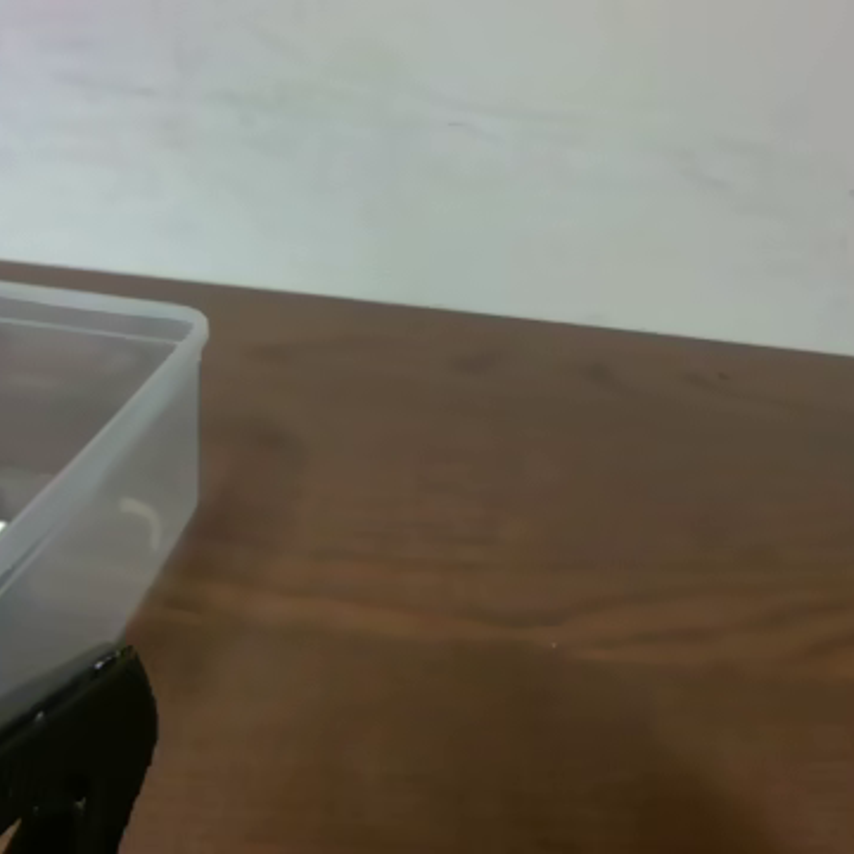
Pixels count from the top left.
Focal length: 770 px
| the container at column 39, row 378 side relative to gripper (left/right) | left |
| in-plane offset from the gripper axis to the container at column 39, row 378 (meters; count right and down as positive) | -0.215, 0.057 |
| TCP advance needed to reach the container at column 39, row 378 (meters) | 0.258 |
